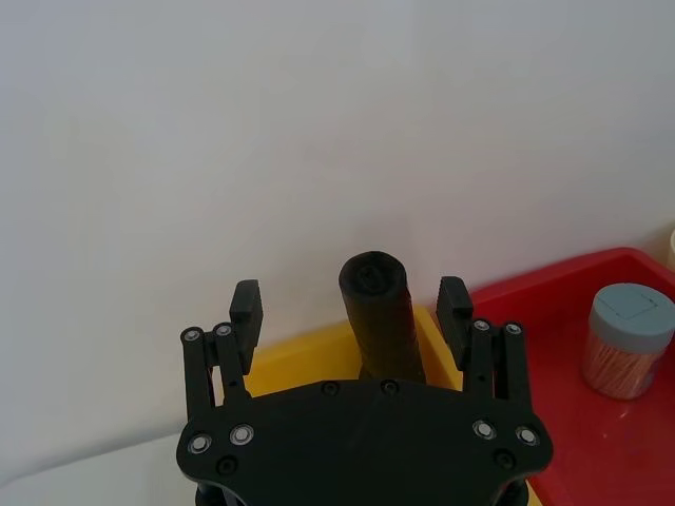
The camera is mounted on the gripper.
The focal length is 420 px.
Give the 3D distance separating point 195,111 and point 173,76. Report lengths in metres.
0.023 m.
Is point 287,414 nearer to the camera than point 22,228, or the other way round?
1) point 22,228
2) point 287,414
2
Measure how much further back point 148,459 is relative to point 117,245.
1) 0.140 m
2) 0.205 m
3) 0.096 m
3
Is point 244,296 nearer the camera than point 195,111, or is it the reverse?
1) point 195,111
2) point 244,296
2
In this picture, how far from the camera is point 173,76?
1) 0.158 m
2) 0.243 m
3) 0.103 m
2
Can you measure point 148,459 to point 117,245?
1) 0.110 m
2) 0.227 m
2
